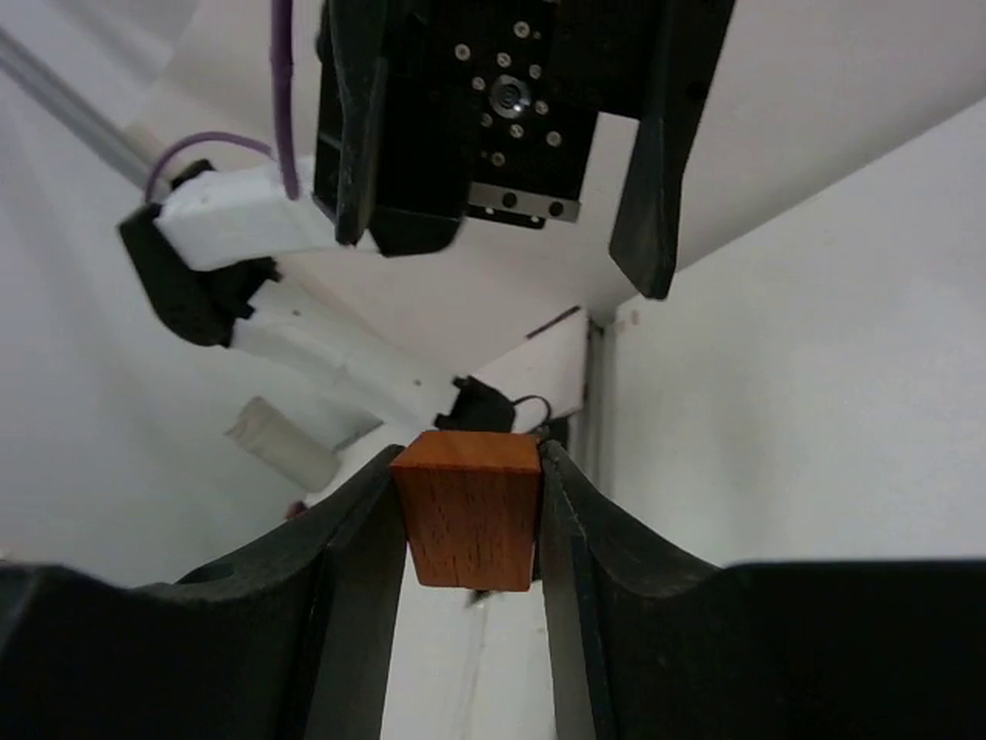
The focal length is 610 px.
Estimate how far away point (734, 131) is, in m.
0.633
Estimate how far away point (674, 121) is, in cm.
20.2
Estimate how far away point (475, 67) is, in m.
0.233
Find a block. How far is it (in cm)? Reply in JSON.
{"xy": [467, 484], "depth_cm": 12.3}
